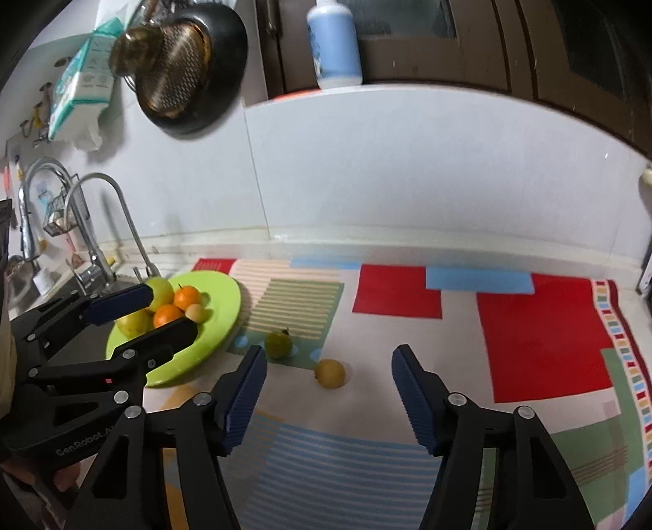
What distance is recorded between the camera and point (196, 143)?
33.0 centimetres

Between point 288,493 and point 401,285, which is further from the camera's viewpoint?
point 401,285

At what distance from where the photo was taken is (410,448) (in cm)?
14.6

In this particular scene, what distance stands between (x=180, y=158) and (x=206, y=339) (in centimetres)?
30.3

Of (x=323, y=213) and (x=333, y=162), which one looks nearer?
(x=333, y=162)

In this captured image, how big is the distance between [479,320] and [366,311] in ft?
0.433

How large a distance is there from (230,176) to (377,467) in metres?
0.395

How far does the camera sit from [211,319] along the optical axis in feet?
0.964

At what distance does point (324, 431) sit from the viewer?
0.556 feet

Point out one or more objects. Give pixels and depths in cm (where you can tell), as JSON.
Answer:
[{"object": "small yellow fruit", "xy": [330, 373], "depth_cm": 19.6}, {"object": "small green fruit", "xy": [278, 344], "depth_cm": 23.2}, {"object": "soap bottle", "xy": [334, 42]}, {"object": "lime green plate", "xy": [220, 310], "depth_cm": 29.8}]

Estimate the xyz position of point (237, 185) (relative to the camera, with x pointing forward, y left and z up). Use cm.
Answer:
(35.6, 13.4, 12.1)

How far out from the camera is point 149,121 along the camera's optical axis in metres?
0.321

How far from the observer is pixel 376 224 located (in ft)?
1.095

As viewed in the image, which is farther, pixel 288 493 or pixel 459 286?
pixel 459 286

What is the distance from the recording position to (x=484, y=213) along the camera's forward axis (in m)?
0.278

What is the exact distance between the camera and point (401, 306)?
0.923ft

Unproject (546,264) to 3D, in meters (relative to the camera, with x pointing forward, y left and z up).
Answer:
(0.260, -0.311, 0.007)

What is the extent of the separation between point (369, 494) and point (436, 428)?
122 mm
